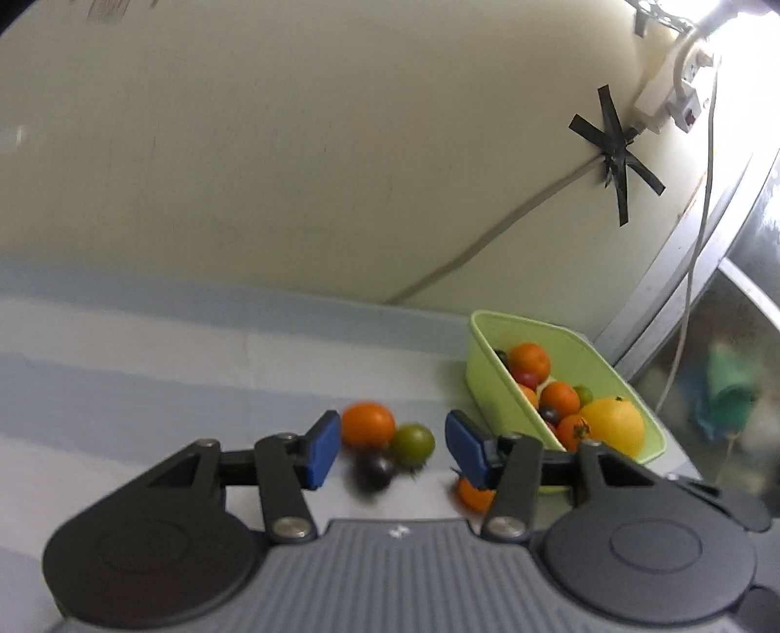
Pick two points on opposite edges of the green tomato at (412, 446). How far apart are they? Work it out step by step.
Real size ≈ 2.5 cm
Endpoints: (393, 435), (430, 457)
Size in the image = sqrt((430 - 393)^2 + (457 - 435)^2) = 43 px
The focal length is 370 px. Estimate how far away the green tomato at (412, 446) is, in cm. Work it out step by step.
Distance from the camera = focal length * real size / size in the image = 370 * 2.5 / 43 = 21.5 cm
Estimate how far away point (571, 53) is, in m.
0.245
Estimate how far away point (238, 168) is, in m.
0.240
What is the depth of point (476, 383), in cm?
29.0
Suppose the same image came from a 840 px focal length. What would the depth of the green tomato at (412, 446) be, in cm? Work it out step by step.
Distance from the camera = focal length * real size / size in the image = 840 * 2.5 / 43 = 48.8 cm
